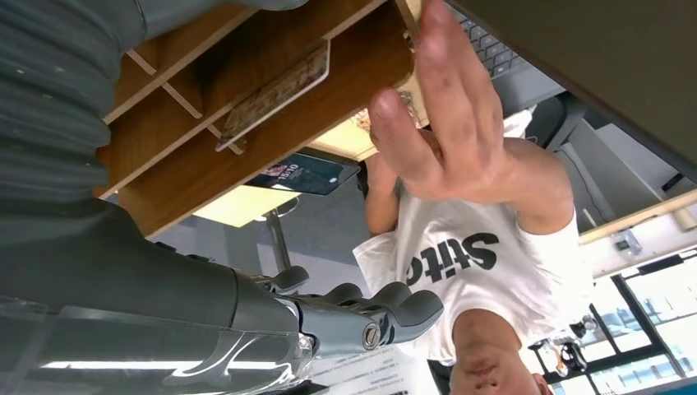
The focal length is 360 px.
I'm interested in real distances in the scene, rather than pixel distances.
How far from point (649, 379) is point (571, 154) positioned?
426.7cm

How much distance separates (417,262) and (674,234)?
2.215 m

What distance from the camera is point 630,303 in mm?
5007

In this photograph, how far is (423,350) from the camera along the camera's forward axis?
0.784 m

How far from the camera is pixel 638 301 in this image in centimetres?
495.9

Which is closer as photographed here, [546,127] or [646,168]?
[546,127]

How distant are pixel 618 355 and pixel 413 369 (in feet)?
9.454

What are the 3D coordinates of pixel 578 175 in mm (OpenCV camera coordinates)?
(1616, -183, 2458)

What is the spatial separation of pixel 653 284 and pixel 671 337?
0.702 meters

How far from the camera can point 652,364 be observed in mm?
4737

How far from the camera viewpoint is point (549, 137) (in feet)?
2.947

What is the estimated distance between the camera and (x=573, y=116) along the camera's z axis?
33.47 inches

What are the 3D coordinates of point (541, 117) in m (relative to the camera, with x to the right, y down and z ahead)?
(0.486, -0.212, 0.882)

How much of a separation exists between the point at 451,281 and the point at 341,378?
6029 millimetres

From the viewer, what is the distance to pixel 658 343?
4765mm

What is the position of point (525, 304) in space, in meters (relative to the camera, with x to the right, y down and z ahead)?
(0.351, 0.202, 0.692)

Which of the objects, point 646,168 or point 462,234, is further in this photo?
point 646,168

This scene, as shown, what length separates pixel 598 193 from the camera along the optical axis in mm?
2320

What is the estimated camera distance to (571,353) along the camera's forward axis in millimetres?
3315

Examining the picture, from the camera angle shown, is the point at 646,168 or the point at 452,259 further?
the point at 646,168

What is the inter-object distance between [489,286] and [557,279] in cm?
12.4
